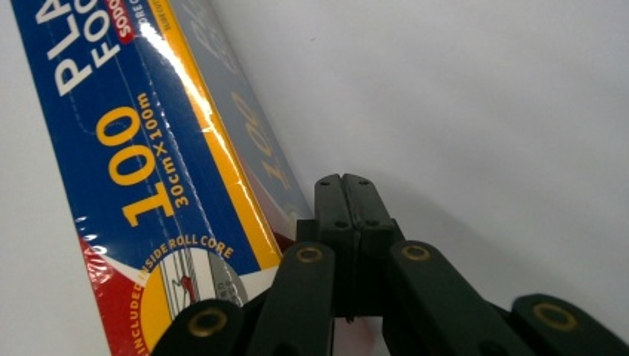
Measured from the camera, the surface at (460, 172) is 136 millimetres away.
Measured from the camera, the surface at (110, 190) is 100 millimetres away.
Measured from the camera, the surface at (149, 285) is 114 millimetres away.
Measured from the camera, the surface at (505, 157) is 134 millimetres away.
Measured from the camera, the surface at (218, 261) is 96 millimetres away.
Measured from the camera, the surface at (371, 67) is 146 millimetres away.
